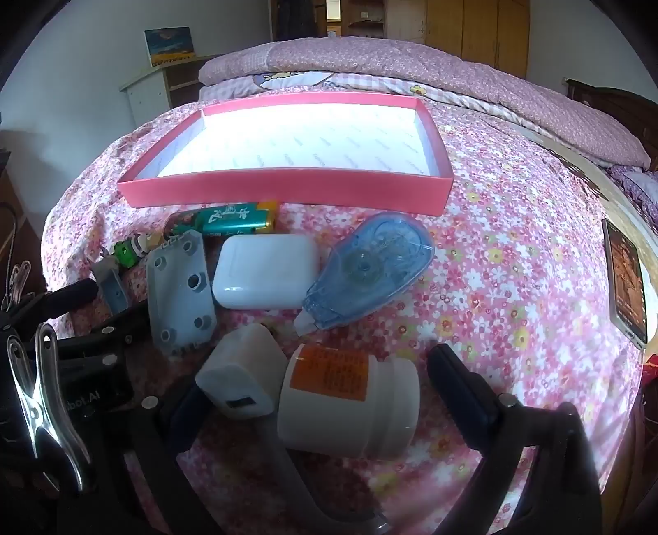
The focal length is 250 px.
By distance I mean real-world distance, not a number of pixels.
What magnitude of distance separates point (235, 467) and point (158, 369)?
6.6 cm

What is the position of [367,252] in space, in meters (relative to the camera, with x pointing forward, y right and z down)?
(0.120, 0.018, -0.012)

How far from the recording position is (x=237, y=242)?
129 mm

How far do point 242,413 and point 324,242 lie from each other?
0.340 feet

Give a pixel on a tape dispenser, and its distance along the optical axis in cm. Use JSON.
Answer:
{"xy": [370, 271], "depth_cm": 11.5}

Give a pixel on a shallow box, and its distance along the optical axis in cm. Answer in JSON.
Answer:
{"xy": [288, 192], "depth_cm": 16.1}

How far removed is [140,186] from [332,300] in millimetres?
197

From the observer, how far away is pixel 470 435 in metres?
0.063

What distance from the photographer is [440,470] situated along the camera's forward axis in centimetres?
8.0

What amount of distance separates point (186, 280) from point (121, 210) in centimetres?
17.0

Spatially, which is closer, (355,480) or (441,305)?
(355,480)

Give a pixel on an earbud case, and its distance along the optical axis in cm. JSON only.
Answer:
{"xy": [266, 271], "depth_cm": 12.1}

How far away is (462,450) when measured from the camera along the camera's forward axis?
8.3cm

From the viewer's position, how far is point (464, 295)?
128 millimetres

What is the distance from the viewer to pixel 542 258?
13.5 cm

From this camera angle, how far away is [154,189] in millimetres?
167

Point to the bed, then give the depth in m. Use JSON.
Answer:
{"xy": [514, 267], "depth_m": 0.133}

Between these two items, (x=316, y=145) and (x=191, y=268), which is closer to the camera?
(x=191, y=268)

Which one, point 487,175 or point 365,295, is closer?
point 365,295

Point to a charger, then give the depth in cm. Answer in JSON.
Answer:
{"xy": [242, 378], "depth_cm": 7.7}

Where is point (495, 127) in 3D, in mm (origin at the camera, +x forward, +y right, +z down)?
(357, 330, -298)

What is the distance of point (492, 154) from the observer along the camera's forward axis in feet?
0.716

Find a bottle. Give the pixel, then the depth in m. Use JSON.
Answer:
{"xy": [349, 404], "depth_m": 0.069}
